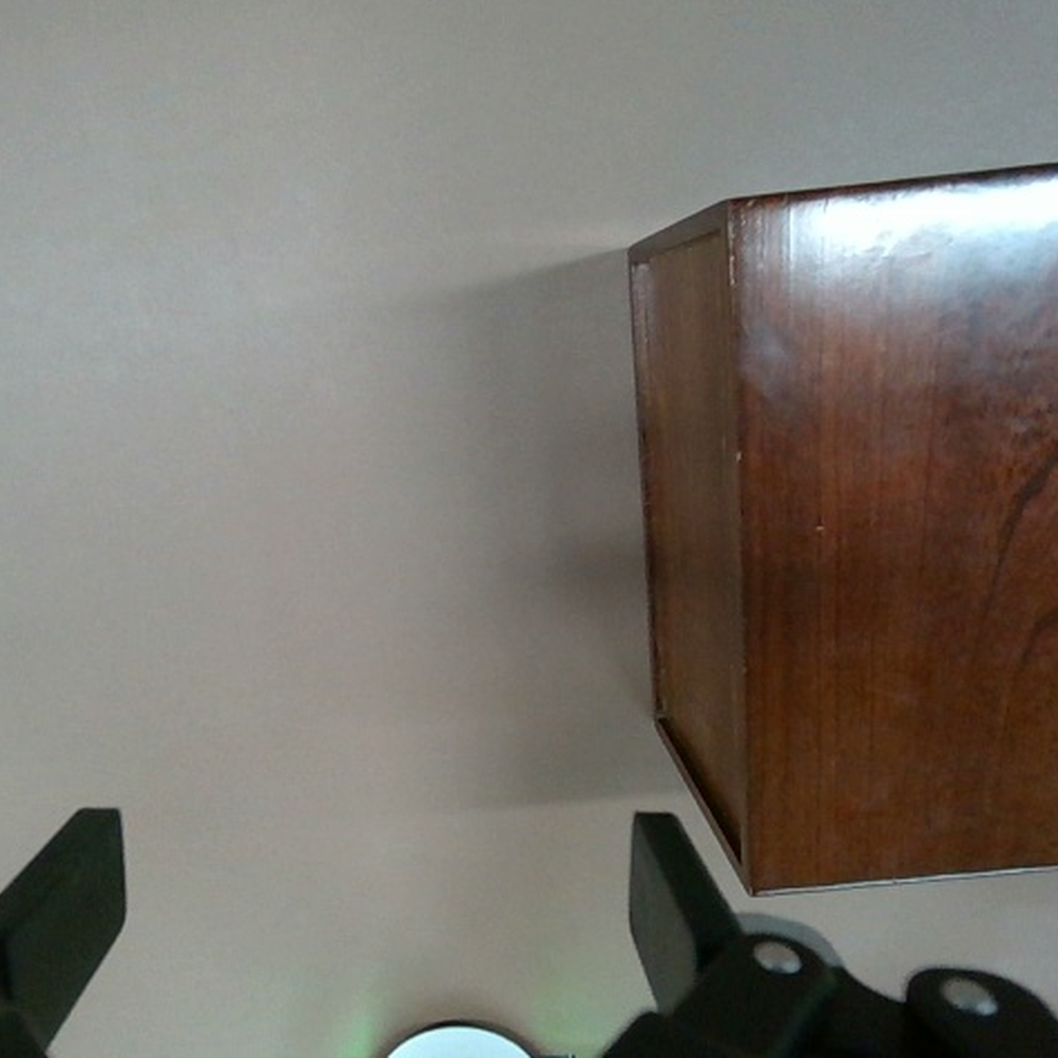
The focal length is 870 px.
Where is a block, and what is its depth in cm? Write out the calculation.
Pixel: (887, 371)
Opposite edges: (881, 184), (921, 875)
Apparent size = √((921 - 881)² + (875 - 184)²) = 692 px
Actual size ≈ 33.9 cm
Distance = focal length × actual size / apparent size = 870 × 33.9 / 692 = 42.6 cm
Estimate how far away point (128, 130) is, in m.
0.570
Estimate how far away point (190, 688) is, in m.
0.653
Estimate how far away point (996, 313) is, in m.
0.382
